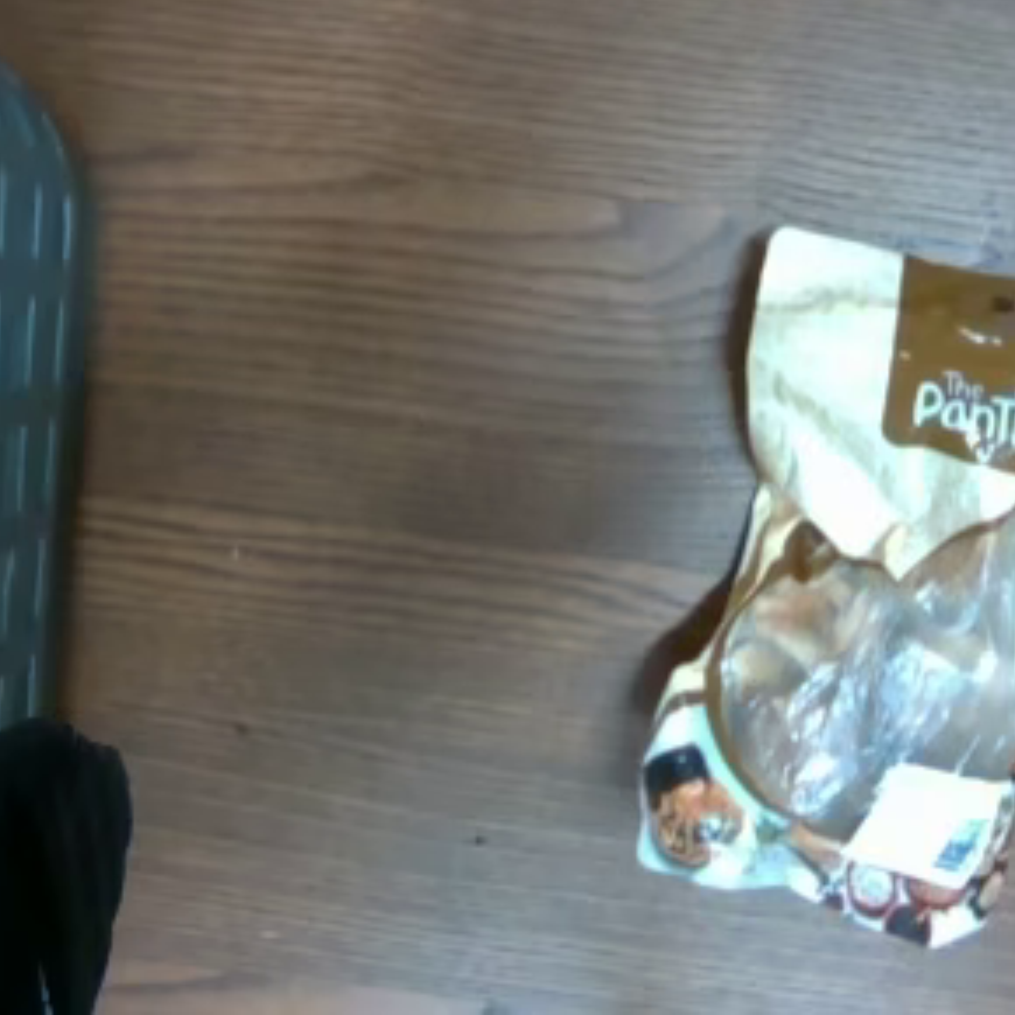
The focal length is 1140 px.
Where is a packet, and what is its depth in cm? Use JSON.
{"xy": [974, 400], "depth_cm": 35.3}
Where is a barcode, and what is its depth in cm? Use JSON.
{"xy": [950, 862], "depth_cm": 37.2}
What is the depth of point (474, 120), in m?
0.392
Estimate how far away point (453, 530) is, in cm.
39.5
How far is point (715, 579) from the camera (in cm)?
39.7
